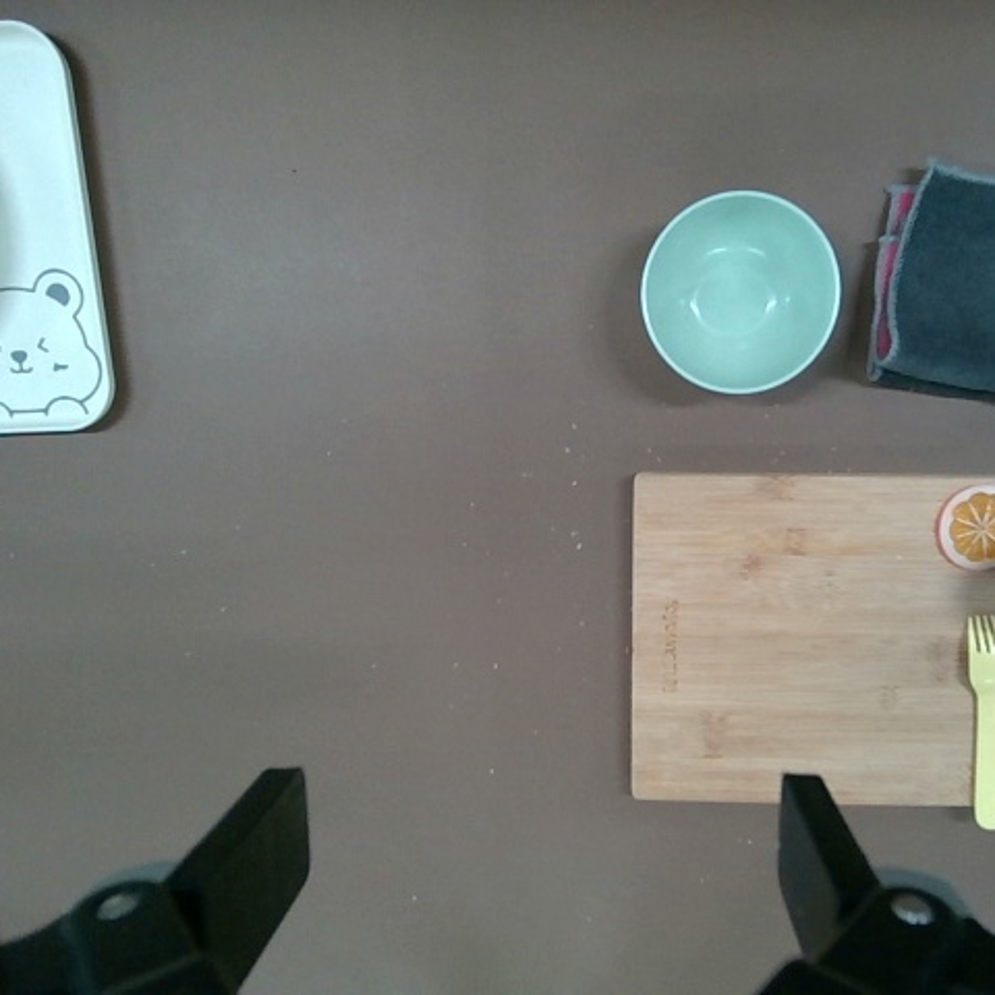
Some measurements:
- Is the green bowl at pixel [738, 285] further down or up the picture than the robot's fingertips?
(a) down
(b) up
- (b)
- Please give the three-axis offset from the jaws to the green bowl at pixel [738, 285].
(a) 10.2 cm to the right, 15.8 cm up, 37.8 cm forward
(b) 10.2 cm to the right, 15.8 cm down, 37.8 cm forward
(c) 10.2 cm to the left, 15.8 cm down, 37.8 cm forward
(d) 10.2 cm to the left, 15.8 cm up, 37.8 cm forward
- (a)
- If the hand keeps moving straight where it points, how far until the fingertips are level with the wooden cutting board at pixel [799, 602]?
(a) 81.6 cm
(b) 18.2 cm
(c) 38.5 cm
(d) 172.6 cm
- (c)
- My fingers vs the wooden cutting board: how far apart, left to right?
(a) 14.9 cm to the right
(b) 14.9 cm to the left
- (a)
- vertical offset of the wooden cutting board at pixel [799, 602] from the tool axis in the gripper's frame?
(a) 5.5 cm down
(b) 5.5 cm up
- (a)
